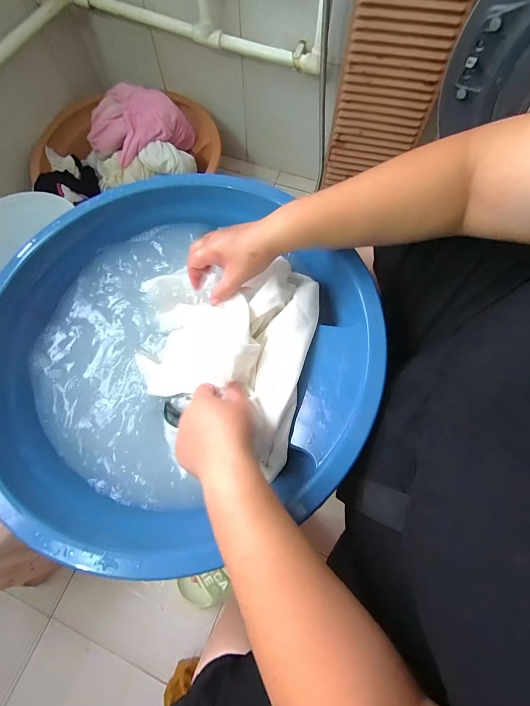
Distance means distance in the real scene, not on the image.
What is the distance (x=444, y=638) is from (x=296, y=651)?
0.092 metres

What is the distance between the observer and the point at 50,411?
1.389ft

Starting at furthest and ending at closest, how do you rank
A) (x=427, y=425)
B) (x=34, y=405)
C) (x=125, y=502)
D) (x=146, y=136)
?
(x=146, y=136), (x=34, y=405), (x=125, y=502), (x=427, y=425)

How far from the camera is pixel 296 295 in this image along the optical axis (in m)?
0.400

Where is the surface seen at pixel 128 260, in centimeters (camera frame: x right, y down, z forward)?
(-20.9, -14.2, 49.4)

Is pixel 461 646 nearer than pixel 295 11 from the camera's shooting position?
Yes

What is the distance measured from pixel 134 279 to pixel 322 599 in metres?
0.451

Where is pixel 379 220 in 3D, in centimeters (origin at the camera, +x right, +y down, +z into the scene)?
(11.8, -13.6, 33.4)

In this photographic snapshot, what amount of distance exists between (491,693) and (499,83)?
70.8cm

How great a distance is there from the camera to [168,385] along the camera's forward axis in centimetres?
42.4

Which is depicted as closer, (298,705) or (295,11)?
(298,705)

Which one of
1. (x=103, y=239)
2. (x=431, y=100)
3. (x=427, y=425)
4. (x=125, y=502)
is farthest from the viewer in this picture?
(x=431, y=100)

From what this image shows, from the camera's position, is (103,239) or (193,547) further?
(103,239)

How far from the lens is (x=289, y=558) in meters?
0.228

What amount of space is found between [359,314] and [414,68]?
57.8 centimetres

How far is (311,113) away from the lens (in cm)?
83.6

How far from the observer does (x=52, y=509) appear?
0.336 meters

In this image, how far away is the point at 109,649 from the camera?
2.049 feet

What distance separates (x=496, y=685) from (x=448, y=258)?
39.9 centimetres

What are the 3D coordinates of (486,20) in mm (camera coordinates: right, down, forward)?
(305, -458, 446)

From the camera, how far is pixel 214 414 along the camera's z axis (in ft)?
1.018

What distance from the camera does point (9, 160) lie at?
90.1cm

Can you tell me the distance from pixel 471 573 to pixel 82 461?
1.333 ft
